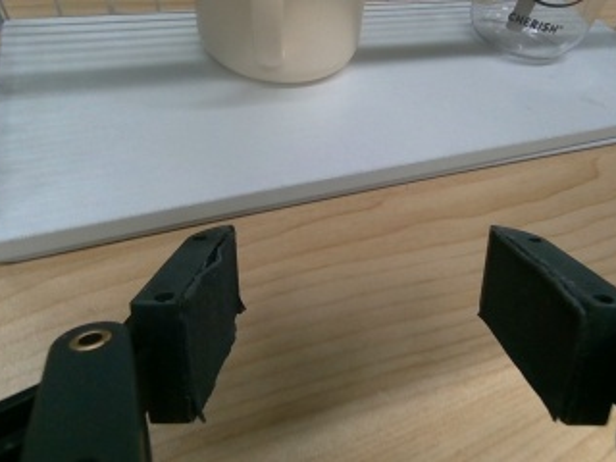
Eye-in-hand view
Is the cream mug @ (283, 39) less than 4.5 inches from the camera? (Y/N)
N

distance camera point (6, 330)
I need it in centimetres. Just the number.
13.7

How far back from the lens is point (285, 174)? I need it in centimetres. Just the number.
17.3

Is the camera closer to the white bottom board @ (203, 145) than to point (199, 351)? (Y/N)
N

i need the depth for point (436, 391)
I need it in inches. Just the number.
5.5

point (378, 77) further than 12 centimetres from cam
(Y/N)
Y

